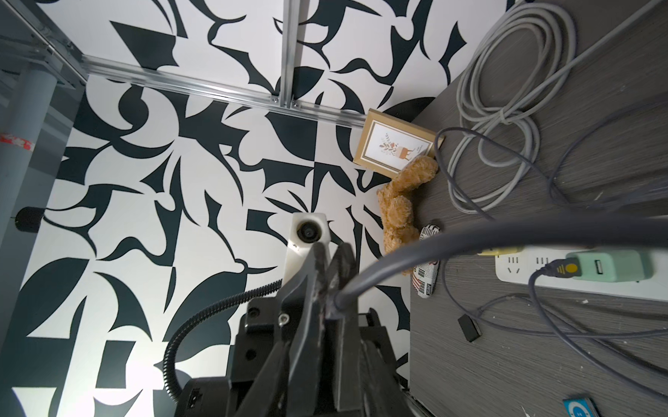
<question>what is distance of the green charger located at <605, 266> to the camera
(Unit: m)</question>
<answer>roughly 0.241 m</answer>
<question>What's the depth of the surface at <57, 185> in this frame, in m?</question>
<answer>roughly 0.595 m</answer>
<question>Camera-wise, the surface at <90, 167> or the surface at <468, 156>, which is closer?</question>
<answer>the surface at <468, 156></answer>
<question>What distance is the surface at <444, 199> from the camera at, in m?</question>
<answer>roughly 0.592 m</answer>
